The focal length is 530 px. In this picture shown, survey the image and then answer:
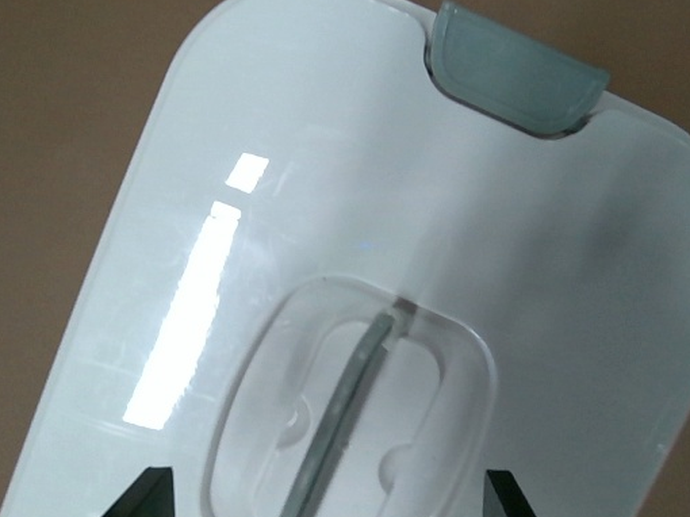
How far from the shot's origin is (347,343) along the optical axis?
258mm

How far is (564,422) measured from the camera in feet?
0.838

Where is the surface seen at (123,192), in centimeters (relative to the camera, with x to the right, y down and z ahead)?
(-10.9, -3.2, 26.4)

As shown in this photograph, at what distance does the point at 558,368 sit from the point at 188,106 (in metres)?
0.222

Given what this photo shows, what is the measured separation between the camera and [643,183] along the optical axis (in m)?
0.249

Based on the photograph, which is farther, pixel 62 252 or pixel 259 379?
pixel 62 252

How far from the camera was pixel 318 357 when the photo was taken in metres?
0.259

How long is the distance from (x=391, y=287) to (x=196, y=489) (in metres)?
0.143

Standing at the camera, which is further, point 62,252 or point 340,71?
point 62,252

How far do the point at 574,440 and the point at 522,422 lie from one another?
0.029m

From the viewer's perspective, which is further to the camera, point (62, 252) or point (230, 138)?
point (62, 252)

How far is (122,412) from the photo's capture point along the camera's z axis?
265 mm

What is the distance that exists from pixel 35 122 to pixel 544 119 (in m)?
0.288

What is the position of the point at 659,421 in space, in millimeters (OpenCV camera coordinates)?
(162, 84, 259)

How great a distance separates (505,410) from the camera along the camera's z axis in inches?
10.02

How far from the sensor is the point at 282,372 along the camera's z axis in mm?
261

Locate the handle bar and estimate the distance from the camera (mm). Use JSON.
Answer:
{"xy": [329, 447], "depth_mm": 254}

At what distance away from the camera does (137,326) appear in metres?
0.264
